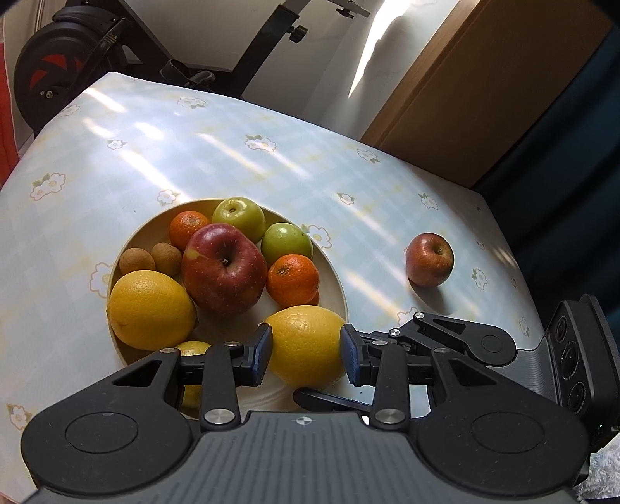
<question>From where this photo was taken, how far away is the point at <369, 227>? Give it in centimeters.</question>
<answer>Around 36.3 centimeters</answer>
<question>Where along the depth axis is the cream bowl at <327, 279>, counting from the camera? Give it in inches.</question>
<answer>Around 10.4 inches</answer>
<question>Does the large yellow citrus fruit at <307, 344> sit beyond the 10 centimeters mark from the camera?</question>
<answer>Yep</answer>
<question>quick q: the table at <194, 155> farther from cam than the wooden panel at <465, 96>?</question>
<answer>Nope</answer>
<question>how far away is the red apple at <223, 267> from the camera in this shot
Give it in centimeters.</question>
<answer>Around 18.4 centimeters</answer>
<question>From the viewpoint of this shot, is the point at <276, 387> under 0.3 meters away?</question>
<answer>Yep</answer>
